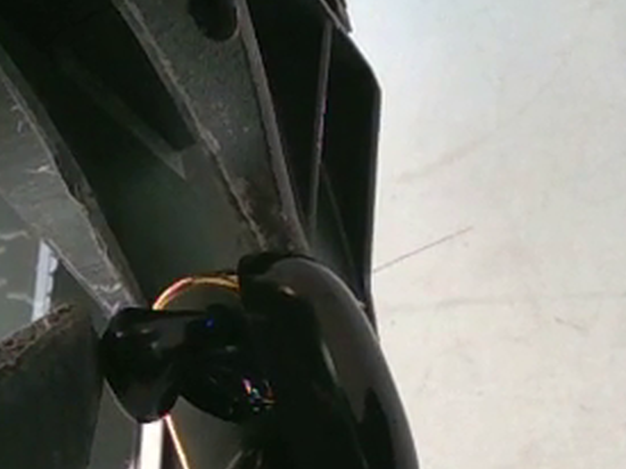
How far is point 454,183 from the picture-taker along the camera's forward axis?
1.550 feet

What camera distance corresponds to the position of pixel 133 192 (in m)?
0.191

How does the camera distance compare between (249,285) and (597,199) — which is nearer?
(249,285)

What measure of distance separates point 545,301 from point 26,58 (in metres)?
0.315

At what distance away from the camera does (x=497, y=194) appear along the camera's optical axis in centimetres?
46.3

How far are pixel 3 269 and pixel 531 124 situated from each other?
293 millimetres

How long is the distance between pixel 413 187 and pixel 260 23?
11.63 inches

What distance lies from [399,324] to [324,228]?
0.919 feet

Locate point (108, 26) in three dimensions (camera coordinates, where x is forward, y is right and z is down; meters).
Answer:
(0.187, -0.038, -0.039)

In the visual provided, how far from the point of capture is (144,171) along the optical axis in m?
0.198

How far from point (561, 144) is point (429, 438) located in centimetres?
15.0

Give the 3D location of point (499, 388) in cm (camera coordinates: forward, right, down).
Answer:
(43.7, 8.4, 6.9)

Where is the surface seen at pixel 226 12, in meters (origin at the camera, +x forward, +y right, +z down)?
(0.160, -0.014, -0.036)

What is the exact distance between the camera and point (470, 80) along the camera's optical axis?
485 mm

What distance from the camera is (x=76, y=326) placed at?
14.2 cm

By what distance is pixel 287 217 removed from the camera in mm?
170

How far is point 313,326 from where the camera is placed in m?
0.146

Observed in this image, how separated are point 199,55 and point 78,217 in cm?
3.8

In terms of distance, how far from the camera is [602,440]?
41.5 centimetres
